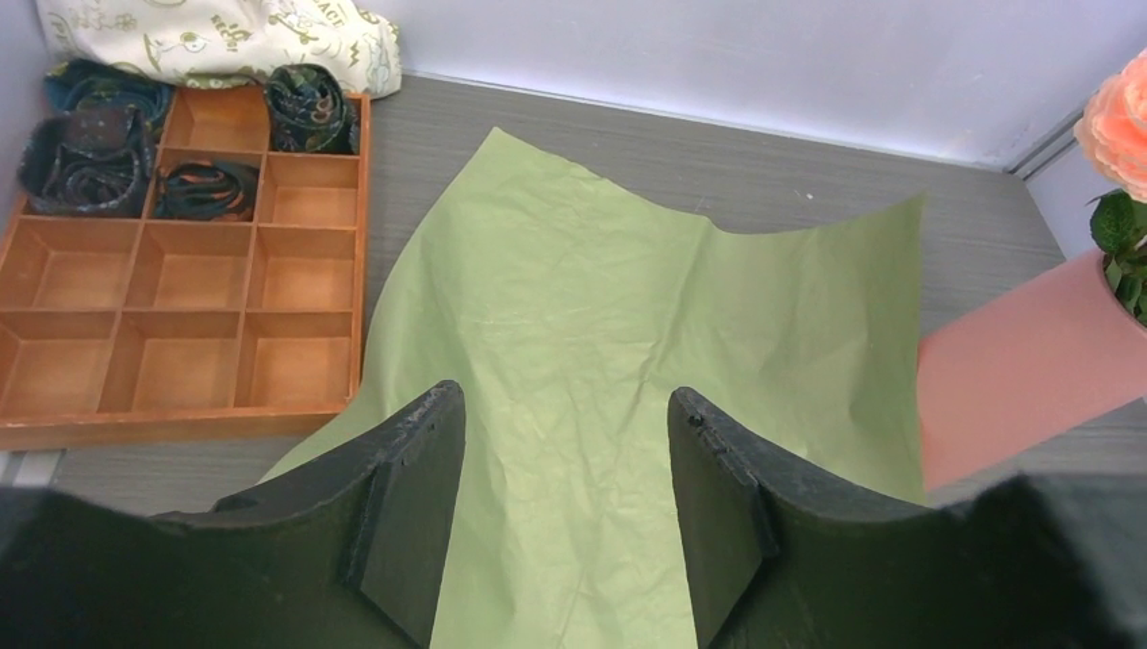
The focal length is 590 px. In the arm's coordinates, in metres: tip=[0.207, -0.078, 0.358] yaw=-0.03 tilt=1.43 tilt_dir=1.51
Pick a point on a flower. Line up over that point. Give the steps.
Flower: pixel (1112, 125)
Where the gripper would land: (460, 582)
Offset right in the picture ≈ 0.239 m
Offset up in the picture ≈ 0.146 m
Picture right, in the arm's axes = (cos(yaw), sin(yaw)) = (cos(-0.03), sin(-0.03)) = (1.000, -0.030)
Picture up, in the arm's axes = (-sin(yaw), cos(yaw)) = (0.030, 1.000)
Move = offset right × picture right + offset up × picture up = 0.239 × (1.000, -0.030) + 0.146 × (0.030, 1.000) = (0.243, 0.139) m
New position = tip + move = (0.207, -0.078) + (0.243, 0.139) = (0.450, 0.061) m
Length of the move = √(0.243² + 0.139²) = 0.280 m
Already lined up (within 0.02 m)? 0.280 ≥ 0.02, so no
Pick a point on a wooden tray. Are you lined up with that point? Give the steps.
Wooden tray: pixel (180, 323)
Where the gripper would land: (460, 582)
Offset right in the picture ≈ -0.241 m
Offset up in the picture ≈ 0.180 m
Picture right, in the arm's axes = (cos(yaw), sin(yaw)) = (cos(-0.03), sin(-0.03)) = (1.000, -0.030)
Picture up, in the arm's axes = (-sin(yaw), cos(yaw)) = (0.030, 1.000)
Move = offset right × picture right + offset up × picture up = -0.241 × (1.000, -0.030) + 0.180 × (0.030, 1.000) = (-0.236, 0.187) m
New position = tip + move = (0.207, -0.078) + (-0.236, 0.187) = (-0.029, 0.109) m
Length of the move = √((-0.236)² + 0.187²) = 0.301 m
Lined up (within 0.02 m)? 0.301 ≥ 0.02, so no
